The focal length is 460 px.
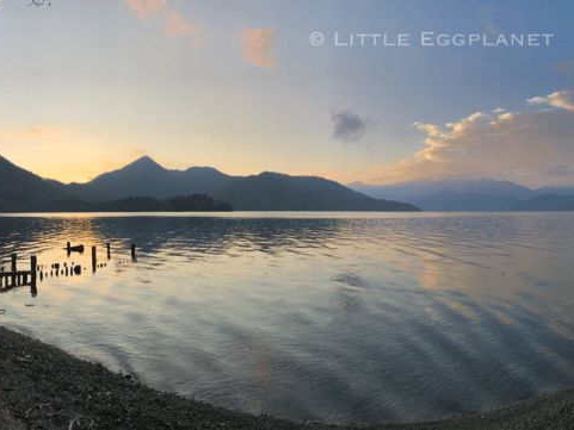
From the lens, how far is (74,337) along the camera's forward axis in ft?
87.5

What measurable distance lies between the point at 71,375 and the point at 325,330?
15.3 meters

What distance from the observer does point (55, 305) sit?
35.9 meters

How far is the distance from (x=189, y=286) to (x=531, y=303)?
95.0ft

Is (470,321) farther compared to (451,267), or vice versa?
(451,267)

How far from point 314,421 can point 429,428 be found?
391cm

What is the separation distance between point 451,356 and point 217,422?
12903mm

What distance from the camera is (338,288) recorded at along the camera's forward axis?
136 feet

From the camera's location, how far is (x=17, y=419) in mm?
10946

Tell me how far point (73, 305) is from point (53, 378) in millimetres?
22931

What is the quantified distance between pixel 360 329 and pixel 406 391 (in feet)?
30.9

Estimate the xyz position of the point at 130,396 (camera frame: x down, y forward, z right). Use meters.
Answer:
(5.81, 15.12, -4.98)

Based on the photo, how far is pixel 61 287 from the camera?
44007mm

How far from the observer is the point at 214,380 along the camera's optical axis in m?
19.9

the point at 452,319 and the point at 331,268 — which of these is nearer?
the point at 452,319

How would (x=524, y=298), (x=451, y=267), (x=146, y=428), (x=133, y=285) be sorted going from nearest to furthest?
(x=146, y=428)
(x=524, y=298)
(x=133, y=285)
(x=451, y=267)

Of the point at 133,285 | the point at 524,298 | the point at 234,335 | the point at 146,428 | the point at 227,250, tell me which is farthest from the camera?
the point at 227,250

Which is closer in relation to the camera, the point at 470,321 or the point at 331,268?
the point at 470,321

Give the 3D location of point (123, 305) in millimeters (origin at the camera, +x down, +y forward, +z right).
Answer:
(6801, 35387, -12174)

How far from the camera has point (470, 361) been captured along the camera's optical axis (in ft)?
70.2

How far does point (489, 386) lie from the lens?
60.7 ft

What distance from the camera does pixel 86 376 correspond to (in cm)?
1645

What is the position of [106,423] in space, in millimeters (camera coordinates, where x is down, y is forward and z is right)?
(5350, 12121, -4590)
